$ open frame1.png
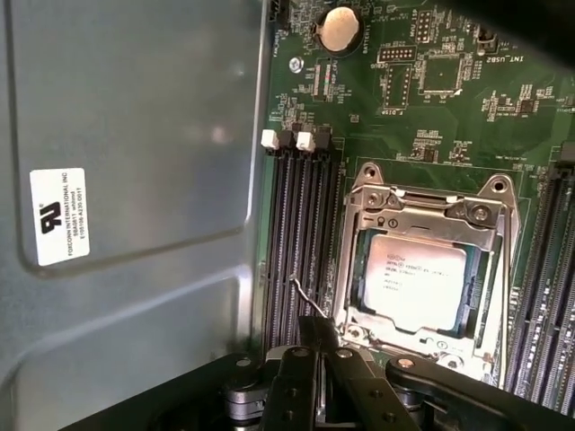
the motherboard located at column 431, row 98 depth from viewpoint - 156 mm
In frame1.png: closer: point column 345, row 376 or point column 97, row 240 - point column 345, row 376
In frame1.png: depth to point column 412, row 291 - 163 mm
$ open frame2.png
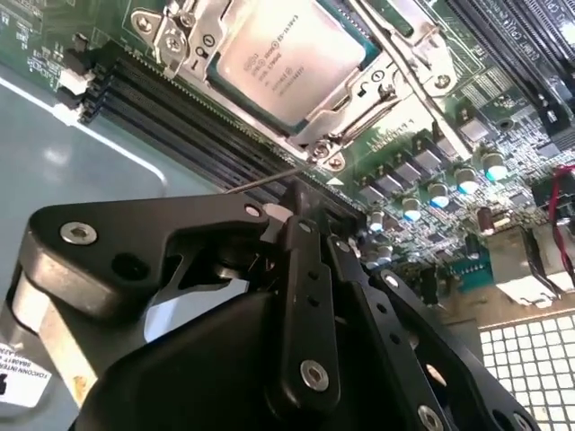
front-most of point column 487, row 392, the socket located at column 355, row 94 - point column 487, row 392
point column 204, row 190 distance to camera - 191 mm
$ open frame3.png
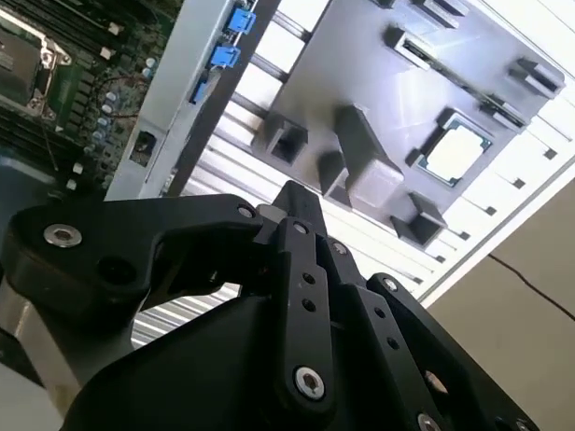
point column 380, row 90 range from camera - 337 mm
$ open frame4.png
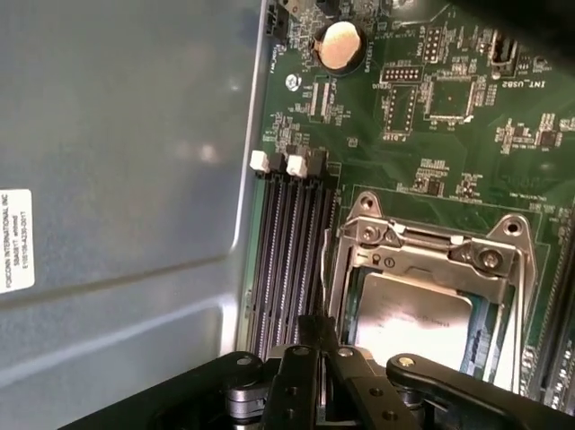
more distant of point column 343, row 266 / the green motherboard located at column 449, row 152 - point column 343, row 266
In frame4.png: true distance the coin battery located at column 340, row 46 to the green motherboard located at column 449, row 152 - 65 mm
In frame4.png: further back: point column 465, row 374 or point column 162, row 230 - point column 162, row 230
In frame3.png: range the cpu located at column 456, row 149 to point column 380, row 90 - 92 mm
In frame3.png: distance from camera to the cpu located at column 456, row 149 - 350 mm
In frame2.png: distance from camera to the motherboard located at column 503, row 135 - 136 mm
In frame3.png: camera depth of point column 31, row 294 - 65 mm
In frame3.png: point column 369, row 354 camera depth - 79 mm
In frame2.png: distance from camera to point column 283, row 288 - 85 mm
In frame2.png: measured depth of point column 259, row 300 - 84 mm
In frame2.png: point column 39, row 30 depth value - 139 mm
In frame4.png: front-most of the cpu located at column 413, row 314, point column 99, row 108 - point column 99, row 108
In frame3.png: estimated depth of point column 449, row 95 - 338 mm
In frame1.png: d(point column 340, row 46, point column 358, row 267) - 107 mm
